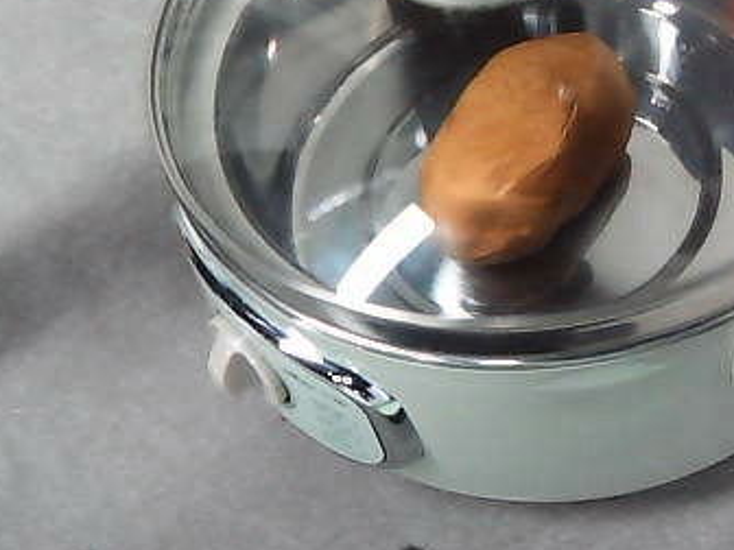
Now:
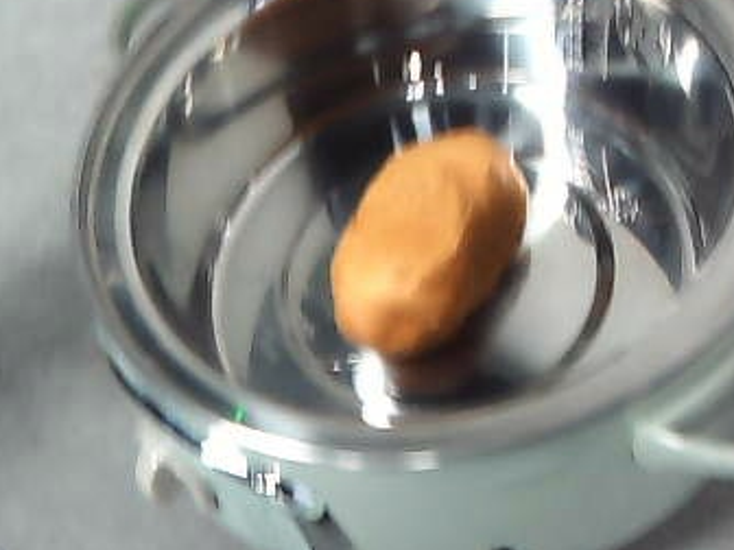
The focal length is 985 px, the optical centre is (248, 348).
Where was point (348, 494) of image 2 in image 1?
[424, 394]
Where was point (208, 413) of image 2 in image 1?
[286, 307]
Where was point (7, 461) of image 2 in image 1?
[75, 350]
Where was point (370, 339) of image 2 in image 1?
[456, 243]
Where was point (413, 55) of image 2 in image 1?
out of view
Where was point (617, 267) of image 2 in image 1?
[724, 184]
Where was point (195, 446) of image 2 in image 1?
[271, 339]
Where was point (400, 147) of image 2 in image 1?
[505, 44]
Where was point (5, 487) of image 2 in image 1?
[72, 375]
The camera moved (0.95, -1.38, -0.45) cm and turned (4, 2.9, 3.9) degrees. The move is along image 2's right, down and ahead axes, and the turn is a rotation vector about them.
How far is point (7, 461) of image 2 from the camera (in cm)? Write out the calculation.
Same point in image 1: (75, 350)
Lens distortion: small
Corrected for the turn = (75, 350) rotated by (-4, -2.9, -3.9) degrees = (25, 433)
Shift in y = 433 - 461 = -28 px
Pixels from centre = 433 - 348 = 85 px
Depth = (focal length × move down - pixels from centre × move ahead) / shift = (985 × (-1.38) - 85 × (-0.45)) / (-28) = (-1359.3 - (-38.25)) / (-28) = -1321.05 / (-28) = 47.2 cm
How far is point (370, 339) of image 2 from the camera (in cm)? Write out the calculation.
Same point in image 1: (456, 243)
Lens distortion: small
Corrected for the turn = (456, 243) rotated by (-4, -2.9, -3.9) degrees = (398, 301)
Shift in y = 301 - 339 = -38 px
Pixels from centre = 301 - 348 = -47 px
Depth = (focal length × move down - pixels from centre × move ahead) / shift = (985 × (-1.38) - (-47) × (-0.45)) / (-38) = (-1359.3 - 21.15) / (-38) = -1380.45 / (-38) = 36.3 cm
